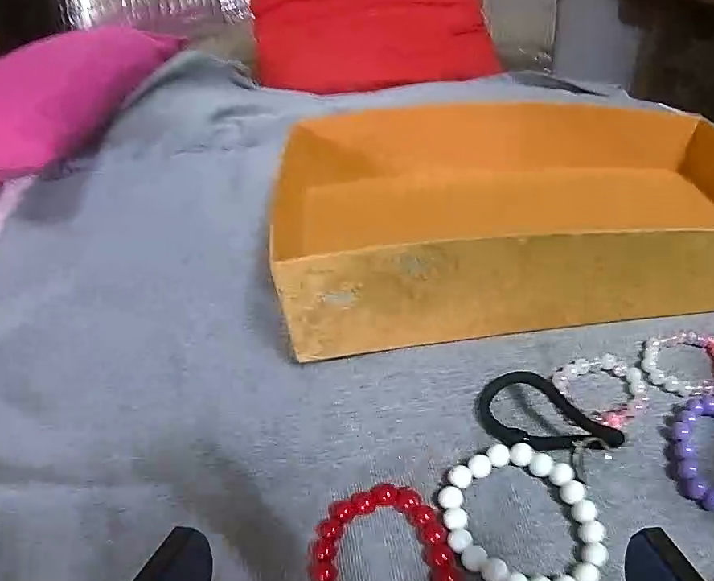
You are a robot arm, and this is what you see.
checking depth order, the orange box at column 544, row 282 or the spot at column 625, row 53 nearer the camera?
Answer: the orange box at column 544, row 282
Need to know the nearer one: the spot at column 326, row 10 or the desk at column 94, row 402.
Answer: the desk at column 94, row 402
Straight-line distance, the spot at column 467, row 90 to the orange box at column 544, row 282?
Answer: 498 mm
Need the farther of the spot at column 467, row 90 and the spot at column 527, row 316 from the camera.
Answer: the spot at column 467, row 90
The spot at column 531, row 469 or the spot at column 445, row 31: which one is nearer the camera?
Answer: the spot at column 531, row 469
